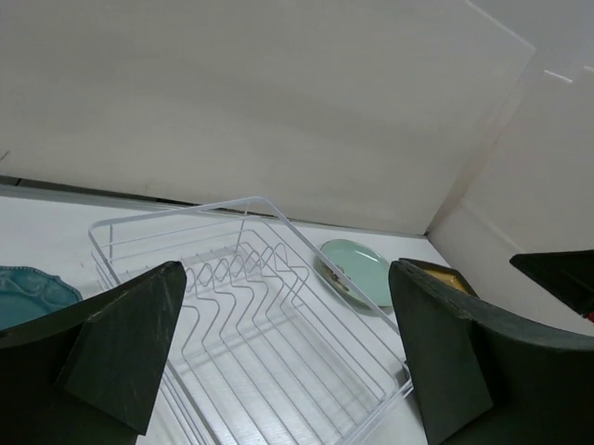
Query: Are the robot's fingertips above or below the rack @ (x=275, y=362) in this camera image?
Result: above
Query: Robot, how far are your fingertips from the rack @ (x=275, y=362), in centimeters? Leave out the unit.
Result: 42.7
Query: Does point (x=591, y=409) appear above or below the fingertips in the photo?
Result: below
